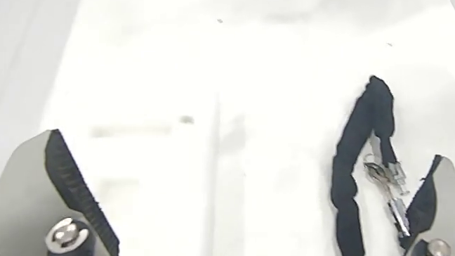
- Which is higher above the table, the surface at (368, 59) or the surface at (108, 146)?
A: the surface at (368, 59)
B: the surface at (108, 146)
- B
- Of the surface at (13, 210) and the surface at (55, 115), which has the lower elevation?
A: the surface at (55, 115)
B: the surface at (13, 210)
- A
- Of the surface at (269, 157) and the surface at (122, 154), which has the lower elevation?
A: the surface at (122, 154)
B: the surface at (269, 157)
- B
